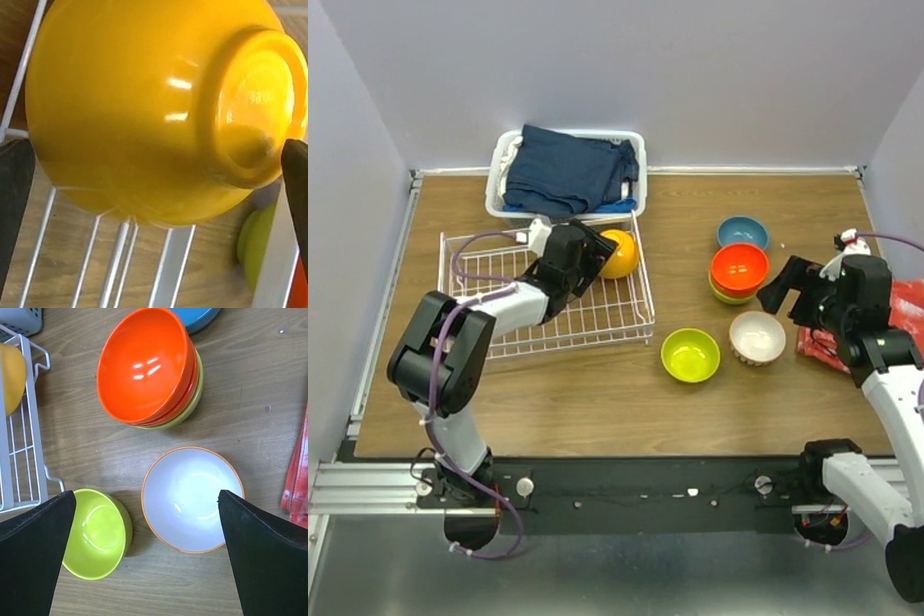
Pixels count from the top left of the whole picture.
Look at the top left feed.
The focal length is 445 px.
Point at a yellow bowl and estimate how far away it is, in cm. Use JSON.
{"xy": [151, 104], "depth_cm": 12.7}
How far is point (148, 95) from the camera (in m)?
0.13
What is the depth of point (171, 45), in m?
0.13
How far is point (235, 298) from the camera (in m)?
0.40
